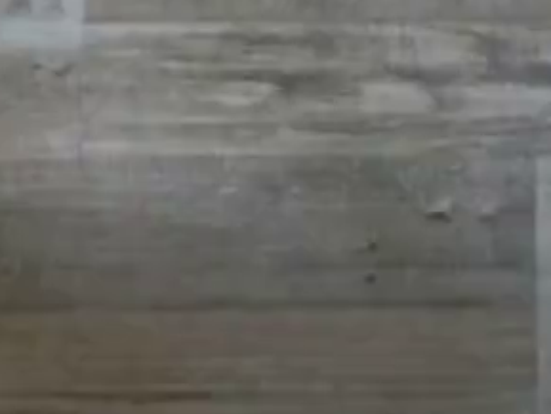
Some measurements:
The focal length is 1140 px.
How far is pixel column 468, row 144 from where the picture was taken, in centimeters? 61.3 centimeters
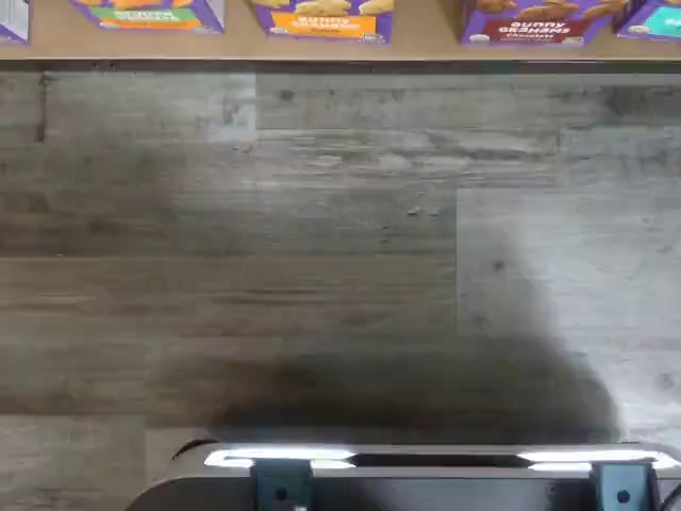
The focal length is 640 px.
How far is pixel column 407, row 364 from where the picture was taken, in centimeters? 79.3 centimeters
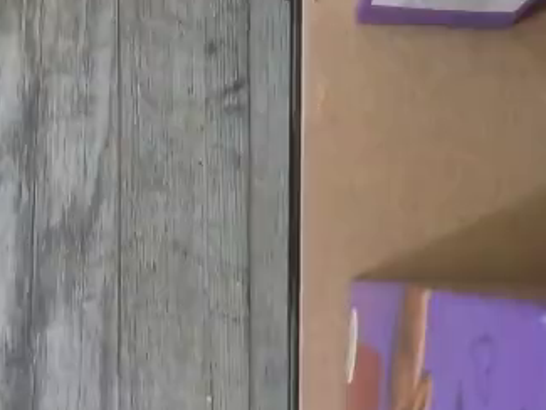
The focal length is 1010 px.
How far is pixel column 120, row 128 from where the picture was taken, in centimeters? 37.2 centimeters
